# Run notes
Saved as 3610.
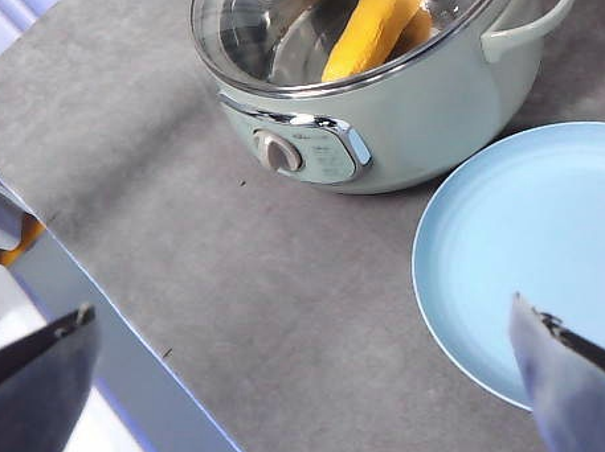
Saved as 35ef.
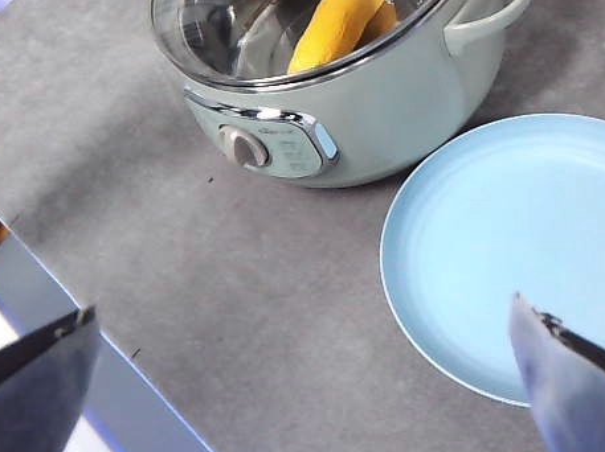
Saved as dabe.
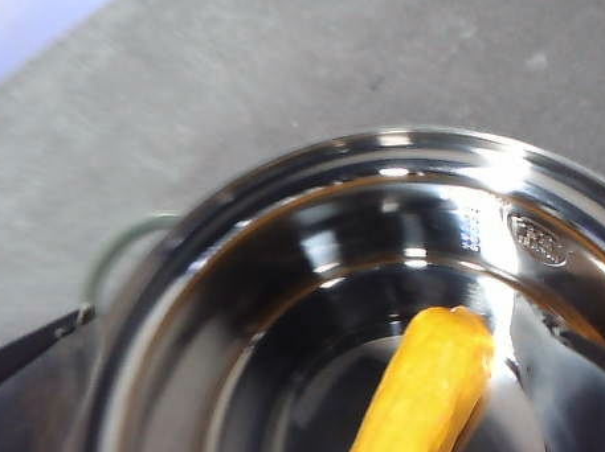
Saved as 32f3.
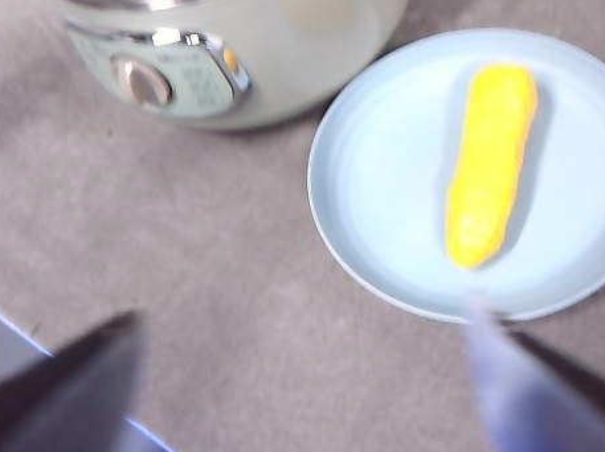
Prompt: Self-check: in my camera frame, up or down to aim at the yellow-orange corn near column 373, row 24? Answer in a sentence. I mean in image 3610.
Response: Go up.

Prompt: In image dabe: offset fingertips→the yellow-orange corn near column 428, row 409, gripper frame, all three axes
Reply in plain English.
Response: 4.7 centimeters right, 9.0 centimeters down and 7.9 centimeters forward, relative to the hand.

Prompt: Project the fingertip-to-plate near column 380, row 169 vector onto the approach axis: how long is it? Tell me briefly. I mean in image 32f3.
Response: Roughly 25.6 centimeters ahead of the tips.

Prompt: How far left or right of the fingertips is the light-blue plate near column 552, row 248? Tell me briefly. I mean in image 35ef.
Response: Estimate: 15.7 centimeters right.

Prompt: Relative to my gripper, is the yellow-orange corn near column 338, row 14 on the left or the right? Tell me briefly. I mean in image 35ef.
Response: Right, that's it.

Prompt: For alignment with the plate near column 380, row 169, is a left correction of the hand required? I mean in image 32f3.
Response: no

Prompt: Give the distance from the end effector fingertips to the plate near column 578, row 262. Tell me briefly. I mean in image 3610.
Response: 30.3 centimeters in a straight line.

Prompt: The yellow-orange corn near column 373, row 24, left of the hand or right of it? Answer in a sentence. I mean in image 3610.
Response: I'm going with right.

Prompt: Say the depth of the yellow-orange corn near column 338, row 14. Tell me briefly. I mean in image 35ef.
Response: 44.5 centimeters.

